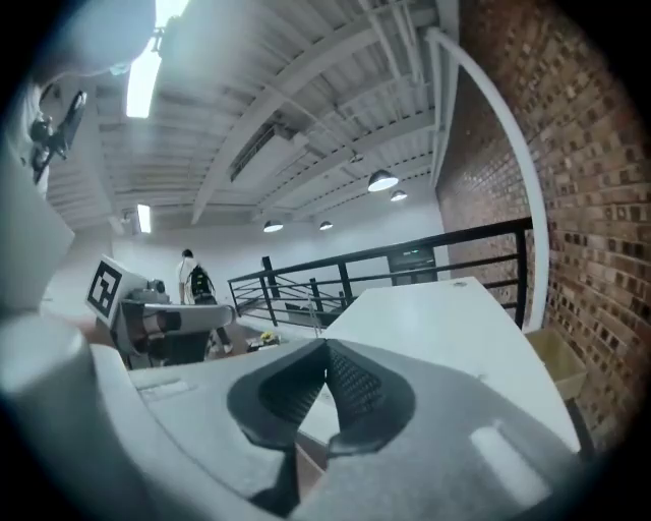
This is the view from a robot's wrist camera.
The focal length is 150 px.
**Question:** Which one is deeper in the image, pixel x=338, y=187 or pixel x=368, y=132?
a. pixel x=368, y=132 b. pixel x=338, y=187
**Answer:** b

**Question:** Tell me the distance between the camera and pixel x=376, y=301.
a. 1.42 metres b. 0.73 metres c. 0.19 metres d. 0.37 metres
**Answer:** b

**Question:** Compute the norm of the vector from pixel x=368, y=132 to pixel x=376, y=301.
a. 5.99 metres b. 3.16 metres c. 1.66 metres d. 0.88 metres
**Answer:** b

**Question:** dist pixel x=338, y=187 to pixel x=201, y=166?
a. 1.50 metres b. 0.92 metres c. 4.03 metres d. 2.46 metres
**Answer:** c

**Question:** What is the distance between pixel x=331, y=167 and pixel x=253, y=168, measured point to point?
a. 2.76 metres b. 1.57 metres
**Answer:** b

